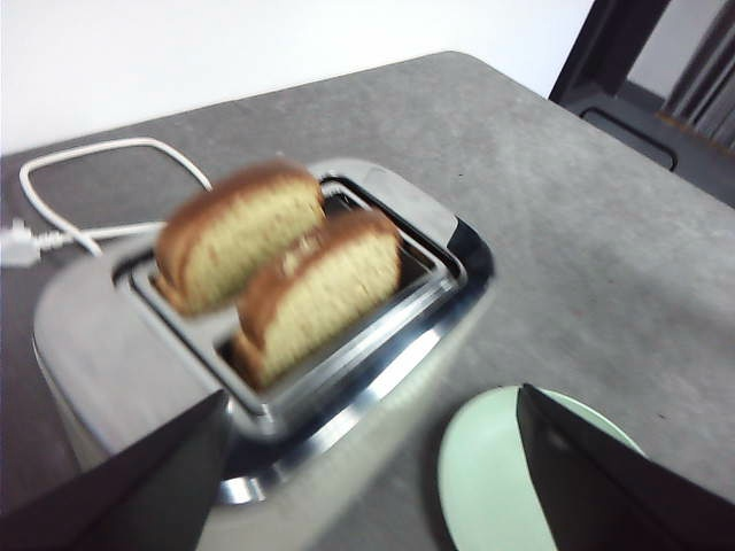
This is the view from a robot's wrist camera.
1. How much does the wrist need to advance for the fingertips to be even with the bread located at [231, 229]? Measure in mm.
153mm.
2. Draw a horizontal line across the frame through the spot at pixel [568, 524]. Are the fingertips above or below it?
Above.
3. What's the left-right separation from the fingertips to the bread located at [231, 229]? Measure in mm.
Left 75mm.
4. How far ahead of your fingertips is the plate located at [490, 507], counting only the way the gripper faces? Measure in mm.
217mm.
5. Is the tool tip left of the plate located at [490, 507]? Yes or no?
Yes.
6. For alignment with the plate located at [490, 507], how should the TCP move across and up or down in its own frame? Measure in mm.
Right 89mm, down 244mm.
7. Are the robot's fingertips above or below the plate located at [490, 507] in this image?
Above.
